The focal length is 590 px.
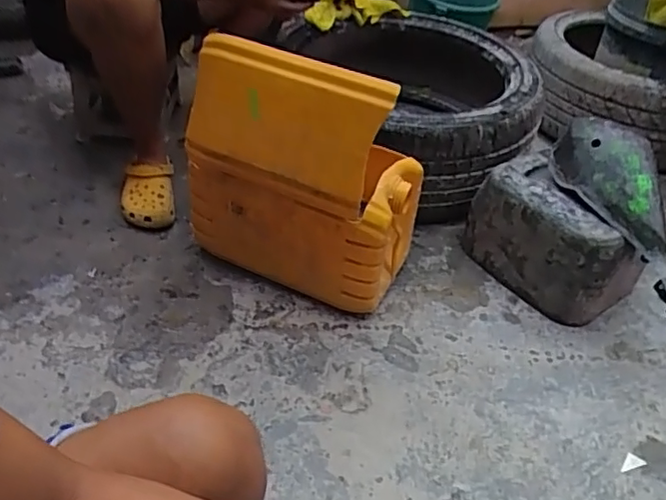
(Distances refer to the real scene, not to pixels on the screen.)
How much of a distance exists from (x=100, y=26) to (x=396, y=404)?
0.873 m

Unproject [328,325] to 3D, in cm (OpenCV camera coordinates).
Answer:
(-0.9, 14.0, 108.4)

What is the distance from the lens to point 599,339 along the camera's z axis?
3.635 ft

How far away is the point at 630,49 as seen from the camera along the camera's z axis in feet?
5.098

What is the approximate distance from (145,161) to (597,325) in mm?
993

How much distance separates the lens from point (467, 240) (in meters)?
1.241

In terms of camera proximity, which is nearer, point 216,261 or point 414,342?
point 414,342

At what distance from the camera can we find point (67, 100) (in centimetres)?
159.9

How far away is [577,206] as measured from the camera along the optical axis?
1084 millimetres

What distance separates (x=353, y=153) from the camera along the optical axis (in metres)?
0.898

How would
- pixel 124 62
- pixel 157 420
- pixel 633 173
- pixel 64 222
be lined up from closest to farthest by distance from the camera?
pixel 157 420
pixel 633 173
pixel 124 62
pixel 64 222

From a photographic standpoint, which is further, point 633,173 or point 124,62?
point 124,62

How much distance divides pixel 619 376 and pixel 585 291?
16.0cm

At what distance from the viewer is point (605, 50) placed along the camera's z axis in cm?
165.2

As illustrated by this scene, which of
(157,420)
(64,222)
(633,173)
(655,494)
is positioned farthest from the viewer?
(64,222)

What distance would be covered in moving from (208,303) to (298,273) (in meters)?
0.184

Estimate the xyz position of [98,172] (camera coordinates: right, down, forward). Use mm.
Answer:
(-583, -192, 1455)

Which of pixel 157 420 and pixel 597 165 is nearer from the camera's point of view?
pixel 157 420

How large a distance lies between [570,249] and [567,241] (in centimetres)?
1.5

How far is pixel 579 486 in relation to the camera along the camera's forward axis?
34.57 inches

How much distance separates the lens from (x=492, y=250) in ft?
3.878

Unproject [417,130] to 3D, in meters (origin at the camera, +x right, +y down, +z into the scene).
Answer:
(0.168, -0.237, 1.161)

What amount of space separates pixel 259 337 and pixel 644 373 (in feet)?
2.278
